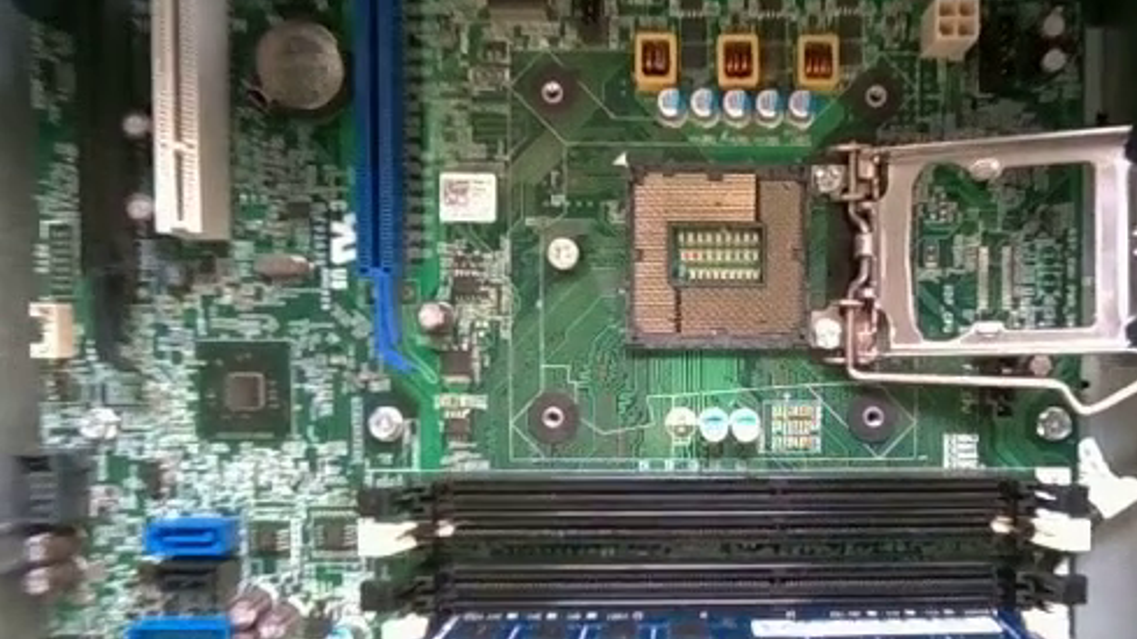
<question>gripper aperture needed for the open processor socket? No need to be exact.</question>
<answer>4 centimetres</answer>
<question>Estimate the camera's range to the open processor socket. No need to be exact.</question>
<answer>21 centimetres</answer>
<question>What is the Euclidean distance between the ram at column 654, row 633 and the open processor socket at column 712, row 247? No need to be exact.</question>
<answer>9 centimetres</answer>
